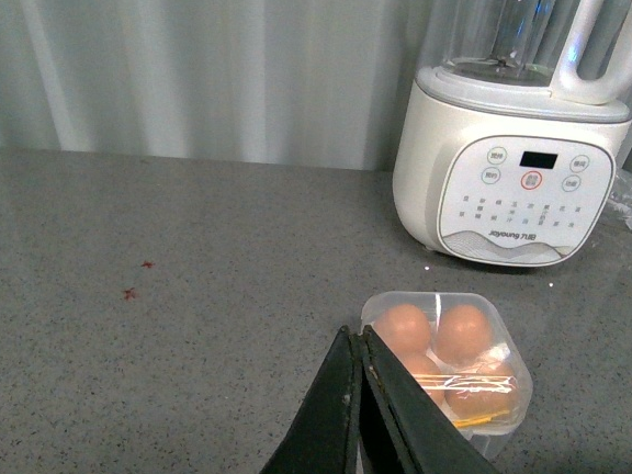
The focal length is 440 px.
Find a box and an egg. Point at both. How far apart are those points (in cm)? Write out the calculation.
Box: pixel (487, 385), depth ≈ 25.4 cm
Egg: pixel (465, 336), depth ≈ 29.3 cm
Difference across the image ≈ 2.1 cm
Depth difference = 29.3 − 25.4 = 3.9 cm
Distance = √(difference across the image² + depth difference²) = √(2.1² + 3.9²) = 4.4 cm
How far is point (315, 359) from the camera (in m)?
0.338
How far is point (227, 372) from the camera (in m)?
0.323
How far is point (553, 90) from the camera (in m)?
0.404
